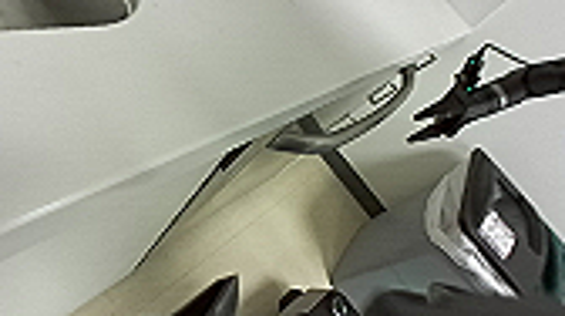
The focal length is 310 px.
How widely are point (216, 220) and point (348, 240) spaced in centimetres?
68.8

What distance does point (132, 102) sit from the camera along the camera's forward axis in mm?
189

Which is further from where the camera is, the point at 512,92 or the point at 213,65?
the point at 512,92

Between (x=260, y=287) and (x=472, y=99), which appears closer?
(x=472, y=99)

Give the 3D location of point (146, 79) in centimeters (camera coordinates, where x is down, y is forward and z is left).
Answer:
(-5.3, 20.3, 9.1)

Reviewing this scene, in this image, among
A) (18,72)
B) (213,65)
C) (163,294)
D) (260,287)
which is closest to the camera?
(18,72)

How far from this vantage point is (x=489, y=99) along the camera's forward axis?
0.593 m

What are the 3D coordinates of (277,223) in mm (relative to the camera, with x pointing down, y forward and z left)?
(286, 1322, 21)

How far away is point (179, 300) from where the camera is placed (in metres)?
0.956

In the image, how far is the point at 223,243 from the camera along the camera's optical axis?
3.722ft

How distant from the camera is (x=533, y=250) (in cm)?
92.5

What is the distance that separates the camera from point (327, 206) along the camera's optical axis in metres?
1.551

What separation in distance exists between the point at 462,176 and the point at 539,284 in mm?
375

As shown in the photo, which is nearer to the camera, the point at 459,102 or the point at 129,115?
the point at 129,115

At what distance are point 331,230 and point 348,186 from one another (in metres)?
0.311

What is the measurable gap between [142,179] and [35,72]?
0.080 m

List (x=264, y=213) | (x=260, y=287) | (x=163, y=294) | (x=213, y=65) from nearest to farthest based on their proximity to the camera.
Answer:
1. (x=213, y=65)
2. (x=163, y=294)
3. (x=260, y=287)
4. (x=264, y=213)

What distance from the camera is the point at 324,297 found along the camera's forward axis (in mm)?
913

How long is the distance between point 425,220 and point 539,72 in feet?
1.874

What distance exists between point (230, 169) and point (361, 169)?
1285 millimetres

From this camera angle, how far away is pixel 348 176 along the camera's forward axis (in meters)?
1.658

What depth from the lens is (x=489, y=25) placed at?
3.586ft

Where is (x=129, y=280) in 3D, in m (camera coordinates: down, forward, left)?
(0.368, 0.910, 0.457)
